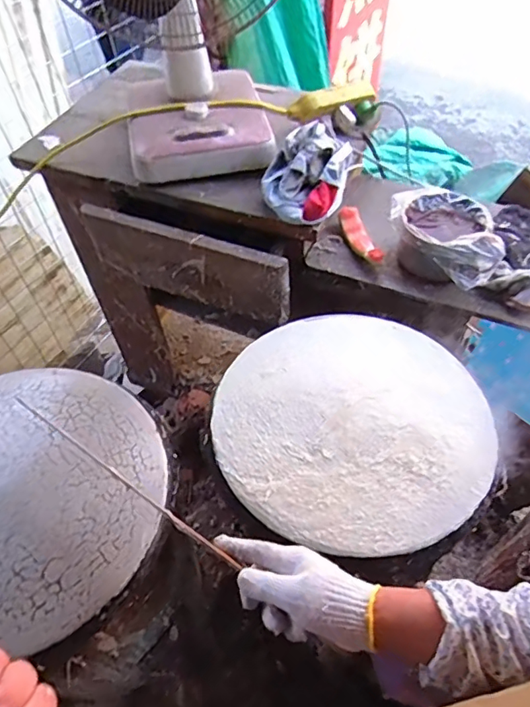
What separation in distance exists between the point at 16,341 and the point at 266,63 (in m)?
1.062

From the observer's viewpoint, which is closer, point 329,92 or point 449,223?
point 449,223

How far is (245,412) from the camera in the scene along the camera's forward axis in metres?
0.696

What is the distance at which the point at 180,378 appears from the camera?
1452 millimetres

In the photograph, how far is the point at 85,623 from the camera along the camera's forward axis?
54.4 centimetres

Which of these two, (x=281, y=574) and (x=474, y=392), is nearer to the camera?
(x=281, y=574)

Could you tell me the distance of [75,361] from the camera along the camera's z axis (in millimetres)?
1755

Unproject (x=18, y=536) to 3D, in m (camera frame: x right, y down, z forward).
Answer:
(-0.280, 0.209, 0.586)

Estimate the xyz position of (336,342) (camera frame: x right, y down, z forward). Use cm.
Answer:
(10.8, -1.6, 76.0)

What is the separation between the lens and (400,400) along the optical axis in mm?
697

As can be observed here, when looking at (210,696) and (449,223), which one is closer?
(449,223)

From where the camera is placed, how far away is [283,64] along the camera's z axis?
4.712 ft

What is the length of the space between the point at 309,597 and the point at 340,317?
1.500 feet

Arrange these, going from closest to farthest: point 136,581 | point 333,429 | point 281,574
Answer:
1. point 281,574
2. point 136,581
3. point 333,429

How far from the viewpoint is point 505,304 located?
815 millimetres

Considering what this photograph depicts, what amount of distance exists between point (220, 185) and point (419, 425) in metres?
0.530

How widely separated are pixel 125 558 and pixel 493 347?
1208 millimetres

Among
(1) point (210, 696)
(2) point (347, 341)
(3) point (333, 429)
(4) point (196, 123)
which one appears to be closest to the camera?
(3) point (333, 429)

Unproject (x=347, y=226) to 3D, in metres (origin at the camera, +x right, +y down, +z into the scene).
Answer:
(0.149, -0.226, 0.920)

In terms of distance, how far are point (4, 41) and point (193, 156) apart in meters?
0.661

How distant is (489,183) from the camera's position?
5.369 feet

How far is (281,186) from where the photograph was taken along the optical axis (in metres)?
0.836

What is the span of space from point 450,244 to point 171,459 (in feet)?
1.714
